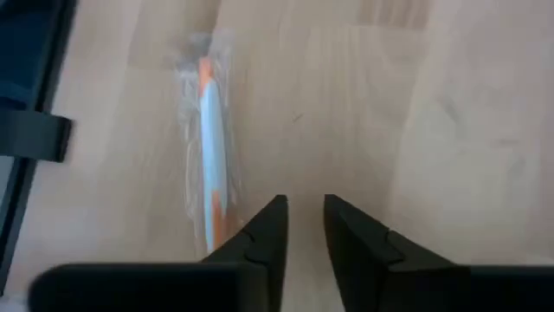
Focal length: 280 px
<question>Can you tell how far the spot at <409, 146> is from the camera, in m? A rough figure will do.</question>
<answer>roughly 0.11 meters</answer>
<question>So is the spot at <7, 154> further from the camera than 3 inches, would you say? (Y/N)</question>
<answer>Y</answer>
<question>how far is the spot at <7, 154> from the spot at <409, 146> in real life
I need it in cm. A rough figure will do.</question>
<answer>roughly 21 centimeters</answer>
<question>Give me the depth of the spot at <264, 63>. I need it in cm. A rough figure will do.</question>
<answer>roughly 13 centimeters</answer>
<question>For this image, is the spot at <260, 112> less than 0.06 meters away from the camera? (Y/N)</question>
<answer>N</answer>
